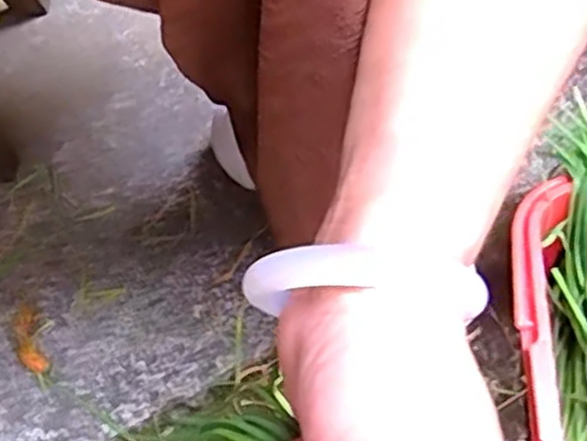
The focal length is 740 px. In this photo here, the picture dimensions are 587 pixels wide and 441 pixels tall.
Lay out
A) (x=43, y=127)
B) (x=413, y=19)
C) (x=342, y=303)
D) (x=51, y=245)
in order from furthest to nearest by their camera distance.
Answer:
1. (x=43, y=127)
2. (x=51, y=245)
3. (x=413, y=19)
4. (x=342, y=303)

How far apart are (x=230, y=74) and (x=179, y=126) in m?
0.26

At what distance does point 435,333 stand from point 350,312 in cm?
2.4

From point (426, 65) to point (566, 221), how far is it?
0.882 feet

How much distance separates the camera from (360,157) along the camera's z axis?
229 millimetres

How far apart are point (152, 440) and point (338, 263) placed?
32.6cm

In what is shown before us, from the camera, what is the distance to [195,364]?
503mm

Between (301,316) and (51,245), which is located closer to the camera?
(301,316)

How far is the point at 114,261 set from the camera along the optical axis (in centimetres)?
55.7

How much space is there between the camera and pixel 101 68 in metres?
0.68

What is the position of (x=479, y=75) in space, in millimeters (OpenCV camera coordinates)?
(53, -42, 222)

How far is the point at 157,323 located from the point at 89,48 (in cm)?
30.5

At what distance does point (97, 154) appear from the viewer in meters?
0.62

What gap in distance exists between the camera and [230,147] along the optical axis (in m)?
0.56

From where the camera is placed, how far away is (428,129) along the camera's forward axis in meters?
0.22

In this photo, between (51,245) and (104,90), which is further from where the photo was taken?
(104,90)

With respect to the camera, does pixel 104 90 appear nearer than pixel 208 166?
No

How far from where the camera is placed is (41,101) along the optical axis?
661 mm

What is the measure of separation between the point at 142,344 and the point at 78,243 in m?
0.11

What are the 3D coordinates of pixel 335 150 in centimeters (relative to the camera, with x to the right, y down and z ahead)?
(1.6, -2.7, 30.1)

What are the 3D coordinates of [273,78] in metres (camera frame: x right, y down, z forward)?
(-0.008, -0.054, 0.295)

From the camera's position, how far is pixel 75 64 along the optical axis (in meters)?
0.69

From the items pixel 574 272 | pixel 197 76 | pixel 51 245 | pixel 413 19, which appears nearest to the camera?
pixel 413 19
